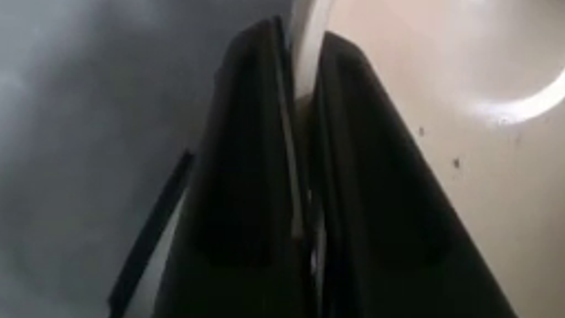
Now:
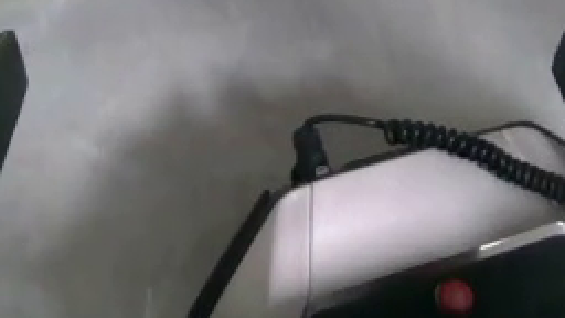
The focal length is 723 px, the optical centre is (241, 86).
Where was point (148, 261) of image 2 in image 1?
[97, 199]
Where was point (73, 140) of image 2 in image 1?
out of view
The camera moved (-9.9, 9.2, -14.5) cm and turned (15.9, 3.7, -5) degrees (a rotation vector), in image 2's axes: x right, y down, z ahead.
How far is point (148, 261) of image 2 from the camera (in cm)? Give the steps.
In image 1: (97, 199)
Lens distortion: small
Without the rotation = (97, 199) rotated by (-15.9, -3.7, 5) degrees = (13, 406)
Disparity in y = 406 - 261 = 145 px
Pixels from centre = 406 - 86 = 320 px
Depth = (focal length * move down - pixels from centre * move ahead) / disparity = (723 * 9.2 - 320 * (-14.5)) / 145 = (6651.6 - (-4640)) / 145 = 11291.6 / 145 = 77.9 cm
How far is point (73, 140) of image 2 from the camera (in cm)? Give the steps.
In image 1: out of view, so can't triangulate
Estimated depth ~ 78.9 cm
